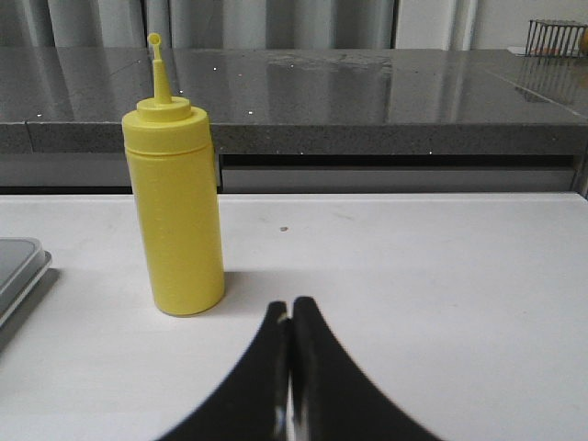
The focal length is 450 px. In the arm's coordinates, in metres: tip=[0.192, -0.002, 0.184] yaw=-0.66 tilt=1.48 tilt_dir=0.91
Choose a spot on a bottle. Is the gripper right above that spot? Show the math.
Bottle: pixel (168, 142)
Spot straight below the gripper: below the picture
Gap right in the picture ≈ -0.088 m
Gap up in the picture ≈ 0.206 m
Picture right, in the arm's axes = (cos(yaw), sin(yaw)) = (cos(-0.66), sin(-0.66)) = (0.790, -0.613)
Picture up, in the arm's axes = (-sin(yaw), cos(yaw)) = (0.613, 0.790)
Move = gap right × picture right + gap up × picture up = -0.088 × (0.790, -0.613) + 0.206 × (0.613, 0.790) = (0.057, 0.217) m
Target = tip + move = (0.192, -0.002) + (0.057, 0.217) = (0.249, 0.215) m
Length of the move = √(0.057² + 0.217²) = 0.224 m
Lined up (within 0.02 m)? 0.224 ≥ 0.02, so no
